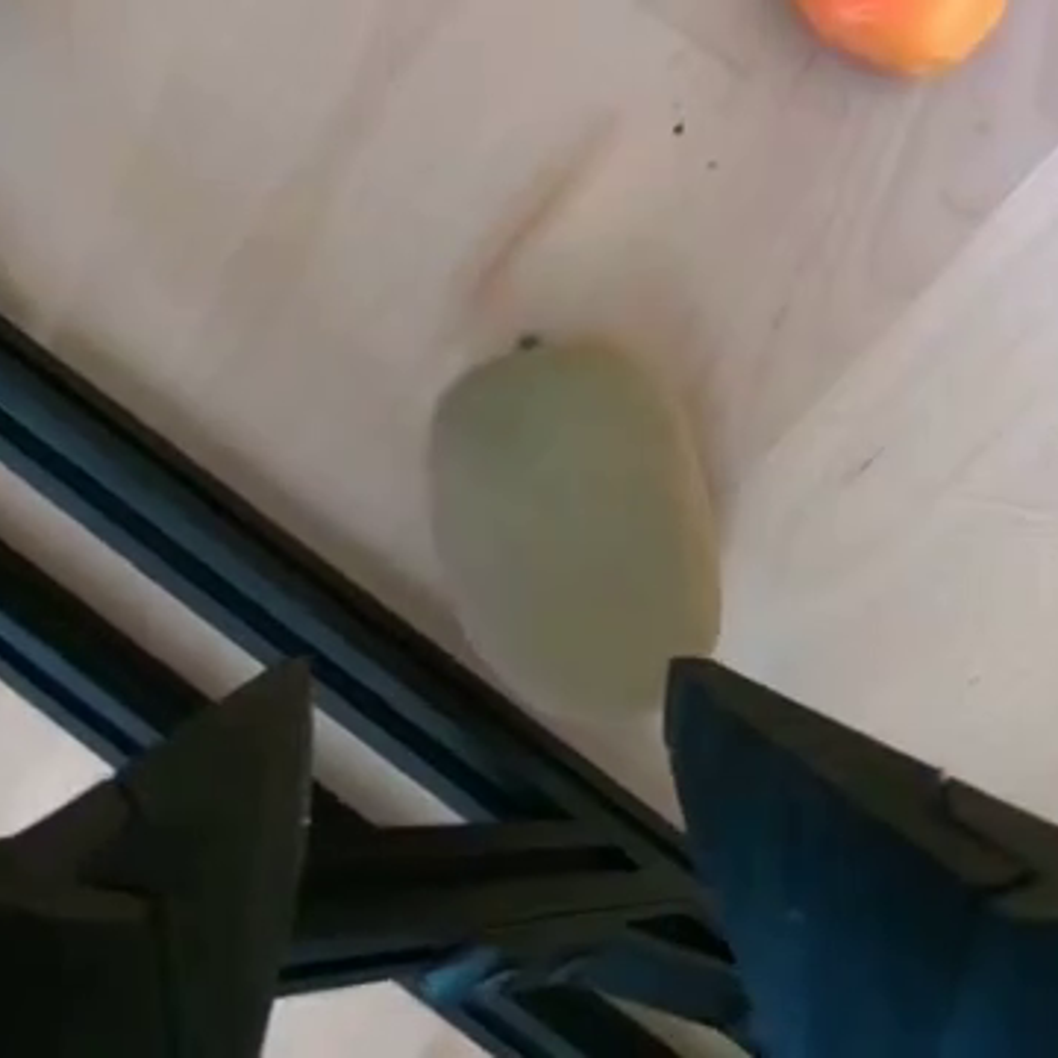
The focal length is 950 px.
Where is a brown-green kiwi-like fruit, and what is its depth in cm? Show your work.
Position in the image: (574, 530)
Endpoints: (552, 345), (596, 715)
Span in pixels = √((596 - 552)² + (715 - 345)²) = 373 px
True span ≈ 6.4 cm
Depth = focal length × true span / span in pixels = 950 × 6.4 / 373 = 16.3 cm
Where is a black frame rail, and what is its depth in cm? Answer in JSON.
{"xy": [186, 589], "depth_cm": 21.3}
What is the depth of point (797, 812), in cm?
7.7
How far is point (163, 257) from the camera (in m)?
0.20
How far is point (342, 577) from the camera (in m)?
0.22
